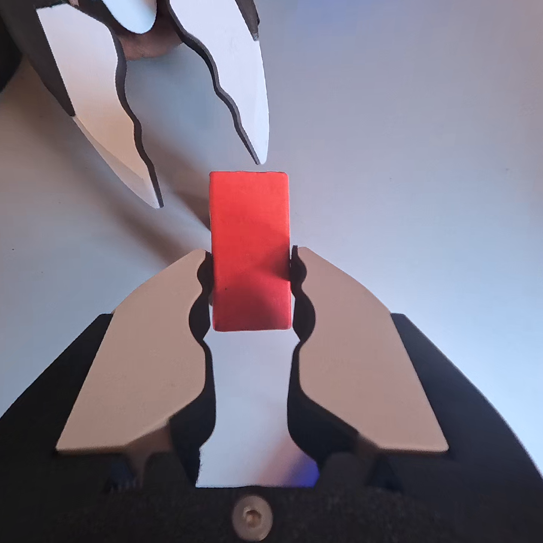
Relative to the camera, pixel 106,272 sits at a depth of 23 cm.
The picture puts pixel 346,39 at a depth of 26 cm.
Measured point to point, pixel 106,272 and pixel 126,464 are 20 cm apart.
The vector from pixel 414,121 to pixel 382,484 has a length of 27 cm.
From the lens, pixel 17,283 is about 22 cm away.
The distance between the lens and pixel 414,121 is 27 cm.
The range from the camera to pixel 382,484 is 6 cm.
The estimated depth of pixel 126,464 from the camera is 6 cm.
